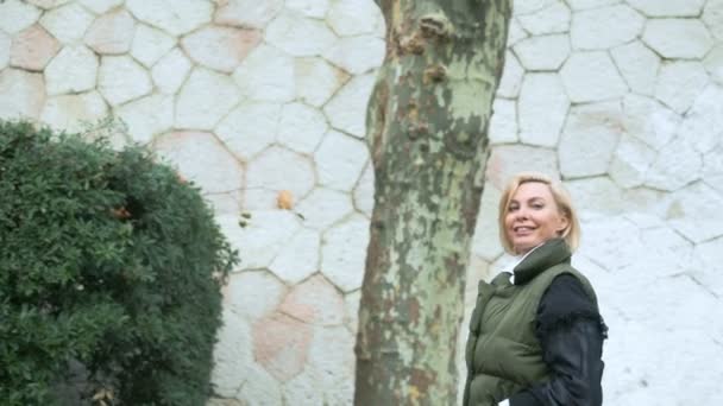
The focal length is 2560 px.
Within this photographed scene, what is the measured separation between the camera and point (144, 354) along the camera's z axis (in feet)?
31.1

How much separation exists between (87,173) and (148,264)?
515mm

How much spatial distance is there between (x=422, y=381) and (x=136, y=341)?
3.01 metres

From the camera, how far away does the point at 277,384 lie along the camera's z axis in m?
11.3

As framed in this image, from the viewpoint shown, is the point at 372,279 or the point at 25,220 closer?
the point at 372,279

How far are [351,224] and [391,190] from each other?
5.23 meters

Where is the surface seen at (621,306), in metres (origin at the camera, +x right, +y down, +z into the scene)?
(1.14, 0.46, 11.22)

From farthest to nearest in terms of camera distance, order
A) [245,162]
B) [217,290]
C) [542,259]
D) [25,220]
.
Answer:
[245,162]
[217,290]
[25,220]
[542,259]

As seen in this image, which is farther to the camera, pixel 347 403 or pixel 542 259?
pixel 347 403

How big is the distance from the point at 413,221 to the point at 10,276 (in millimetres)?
2355

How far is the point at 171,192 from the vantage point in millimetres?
9367

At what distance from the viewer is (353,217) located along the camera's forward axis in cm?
1174

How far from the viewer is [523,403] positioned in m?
5.99

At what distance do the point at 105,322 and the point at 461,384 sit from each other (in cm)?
276

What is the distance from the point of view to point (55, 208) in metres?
8.46

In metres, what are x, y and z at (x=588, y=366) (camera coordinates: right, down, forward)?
(0.52, 0.37, 5.86)

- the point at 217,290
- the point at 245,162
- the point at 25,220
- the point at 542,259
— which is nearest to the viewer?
the point at 542,259

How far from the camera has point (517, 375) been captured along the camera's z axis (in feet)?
20.1

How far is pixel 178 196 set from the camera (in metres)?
9.43

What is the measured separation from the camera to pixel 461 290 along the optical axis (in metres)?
6.53

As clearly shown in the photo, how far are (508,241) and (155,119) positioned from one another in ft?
18.3

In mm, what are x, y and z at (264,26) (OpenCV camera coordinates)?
(-470, -856, 12422)
